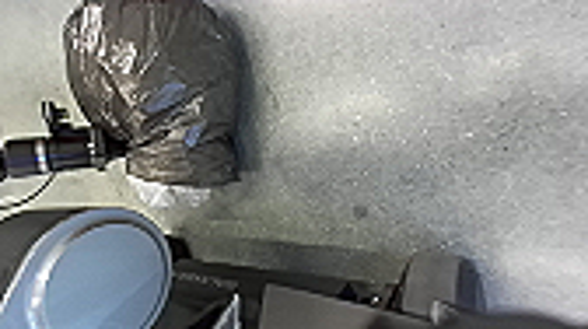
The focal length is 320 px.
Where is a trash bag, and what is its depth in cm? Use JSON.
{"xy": [155, 57], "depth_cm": 42.1}
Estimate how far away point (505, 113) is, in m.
0.349
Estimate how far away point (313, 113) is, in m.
0.477
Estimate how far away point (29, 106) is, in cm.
105.3
